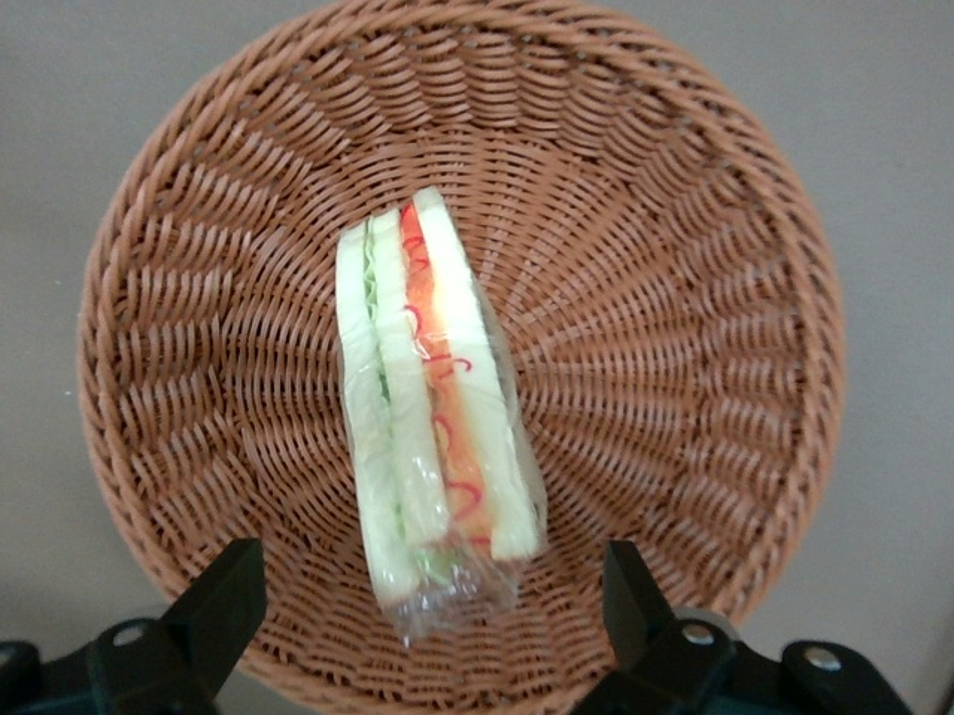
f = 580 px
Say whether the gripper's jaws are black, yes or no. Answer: Yes, the gripper's jaws are black.
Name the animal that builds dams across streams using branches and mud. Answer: The beaver builds dams from branches and mud.
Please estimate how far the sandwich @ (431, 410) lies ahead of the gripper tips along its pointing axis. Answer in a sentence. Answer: Moving straight along its axis, the tool tip reaches the level of the sandwich @ (431, 410) after 0.013 metres.
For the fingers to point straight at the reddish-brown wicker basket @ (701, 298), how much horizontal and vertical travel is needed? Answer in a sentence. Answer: To line the gripper up with the reddish-brown wicker basket @ (701, 298), it should move 0.108 metres right and 0.066 metres up.
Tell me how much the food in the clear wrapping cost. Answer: I can't tell what it cost from the photo.
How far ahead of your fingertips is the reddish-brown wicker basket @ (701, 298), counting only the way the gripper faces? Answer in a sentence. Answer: For the fingertips to be even with the reddish-brown wicker basket @ (701, 298), the arm must advance 0.099 metres.
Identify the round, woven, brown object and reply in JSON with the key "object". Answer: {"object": "wicker basket"}
